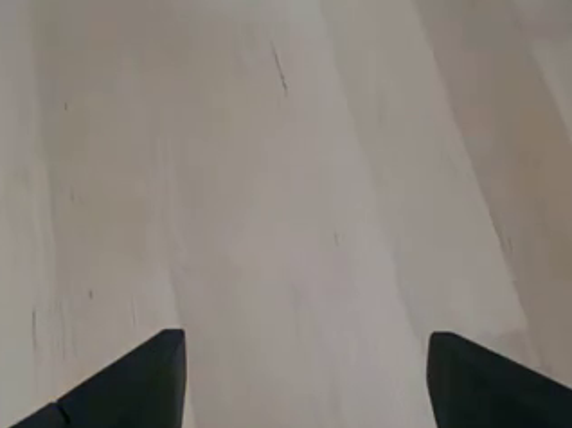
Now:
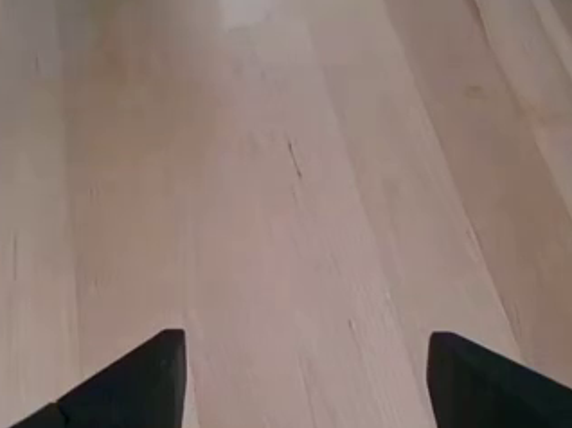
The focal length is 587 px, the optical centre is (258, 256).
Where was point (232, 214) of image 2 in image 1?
[215, 128]
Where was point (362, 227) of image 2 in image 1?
[351, 143]
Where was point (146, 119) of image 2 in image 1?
[123, 26]
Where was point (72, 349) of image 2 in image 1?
[48, 267]
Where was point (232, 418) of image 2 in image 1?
[214, 336]
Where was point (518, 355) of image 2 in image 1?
[507, 274]
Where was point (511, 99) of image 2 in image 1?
[512, 10]
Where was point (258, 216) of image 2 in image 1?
[242, 130]
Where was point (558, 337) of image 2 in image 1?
[548, 257]
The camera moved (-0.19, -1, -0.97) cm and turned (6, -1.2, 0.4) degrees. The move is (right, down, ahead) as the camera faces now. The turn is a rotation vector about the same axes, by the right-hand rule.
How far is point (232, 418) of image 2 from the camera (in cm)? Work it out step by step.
Match in image 1: (214, 336)
Lens distortion: small
Without the rotation = (214, 336) rotated by (-6, 1.2, -0.4) degrees = (226, 400)
Disparity in y = 400 - 418 = -18 px
Pixels from centre = 400 - 256 = 144 px
Depth = (focal length * move down - pixels from centre * move ahead) / disparity = (587 * (-1) - 144 * (-0.97)) / (-18) = (-587 - (-139.68)) / (-18) = -447.32 / (-18) = 24.9 cm
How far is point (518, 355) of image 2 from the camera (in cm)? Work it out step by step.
Match in image 1: (507, 274)
Lens distortion: small
Without the rotation = (507, 274) rotated by (-6, 1.2, -0.4) degrees = (524, 335)
Disparity in y = 335 - 355 = -20 px
Pixels from centre = 335 - 256 = 79 px
Depth = (focal length * move down - pixels from centre * move ahead) / disparity = (587 * (-1) - 79 * (-0.97)) / (-20) = (-587 - (-76.63)) / (-20) = -510.37 / (-20) = 25.5 cm
